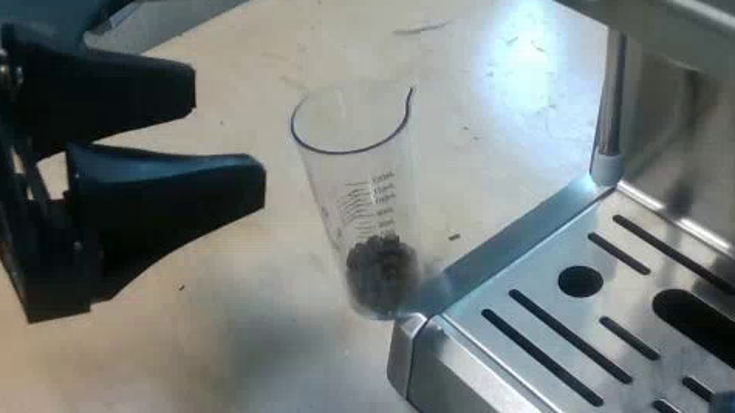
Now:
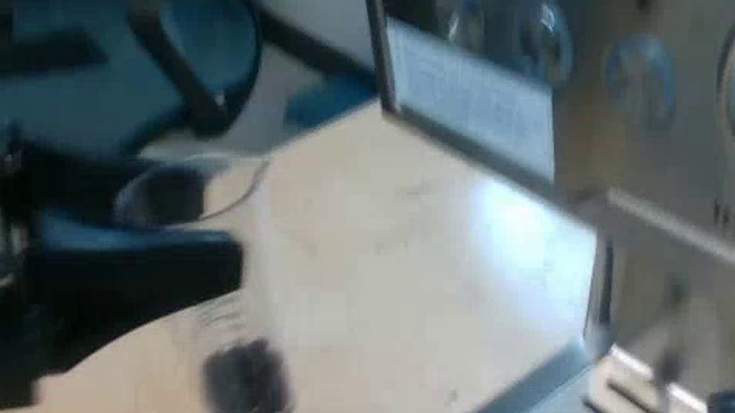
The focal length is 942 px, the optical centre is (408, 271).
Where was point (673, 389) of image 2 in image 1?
[684, 223]
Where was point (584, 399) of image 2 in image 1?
[590, 235]
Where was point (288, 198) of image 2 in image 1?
[279, 42]
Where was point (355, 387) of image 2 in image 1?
hidden
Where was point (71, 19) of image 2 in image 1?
out of view
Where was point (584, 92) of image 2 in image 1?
out of view
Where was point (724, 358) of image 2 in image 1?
out of view
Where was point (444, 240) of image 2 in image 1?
[444, 82]
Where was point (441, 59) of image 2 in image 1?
out of view
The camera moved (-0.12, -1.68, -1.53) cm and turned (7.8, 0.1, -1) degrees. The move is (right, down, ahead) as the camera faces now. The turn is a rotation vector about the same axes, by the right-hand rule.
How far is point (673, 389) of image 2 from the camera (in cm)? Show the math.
Match in image 1: (684, 223)
Lens distortion: small
Without the rotation = (684, 223) rotated by (-7.8, -0.1, 1) degrees = (683, 356)
Parallax in y = 356 − 389 = -33 px
Pixels from centre = 356 − 271 = 85 px
Depth = (focal length × move down − pixels from centre × move ahead) / parallax = (942 × (-1.68) − 85 × (-1.53)) / (-33) = (-1582.56 − (-130.05)) / (-33) = -1452.51 / (-33) = 44.0 cm
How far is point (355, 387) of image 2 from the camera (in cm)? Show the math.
Match in image 1: hidden, so can't triangulate
Depth ≈ 53.7 cm
